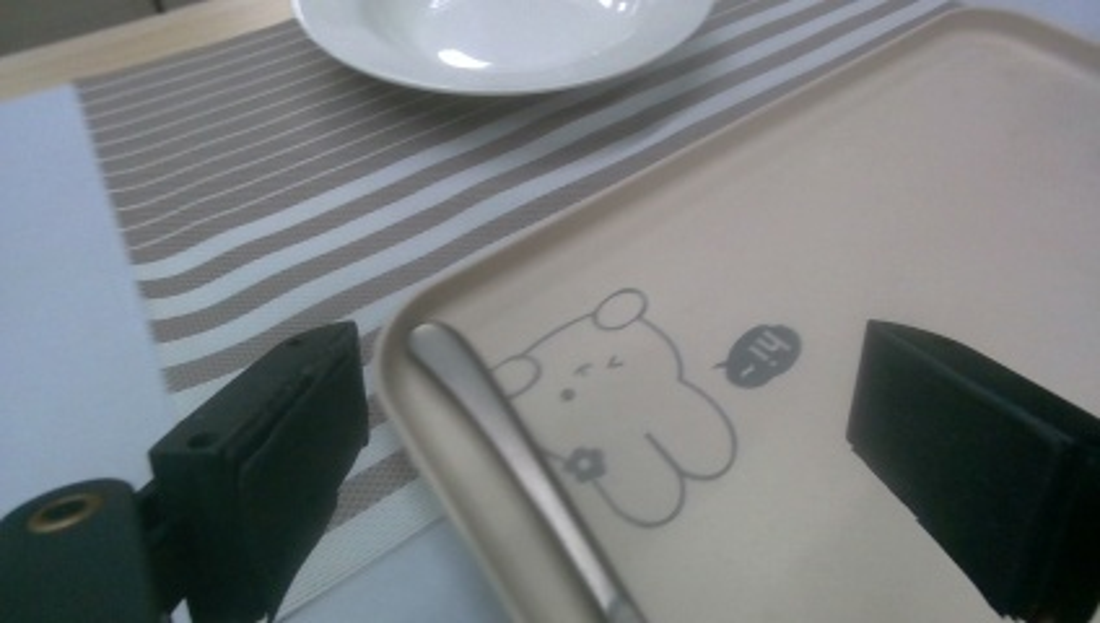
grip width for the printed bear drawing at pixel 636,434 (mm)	53
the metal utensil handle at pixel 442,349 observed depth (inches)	7.5
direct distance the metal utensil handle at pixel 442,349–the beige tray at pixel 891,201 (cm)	19.4
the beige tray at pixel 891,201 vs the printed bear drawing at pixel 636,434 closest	printed bear drawing
